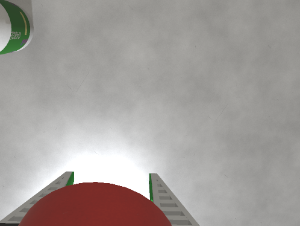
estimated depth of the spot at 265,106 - 358 mm
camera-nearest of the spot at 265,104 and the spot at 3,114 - the spot at 3,114
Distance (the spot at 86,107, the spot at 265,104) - 230 mm
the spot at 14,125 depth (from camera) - 308 mm
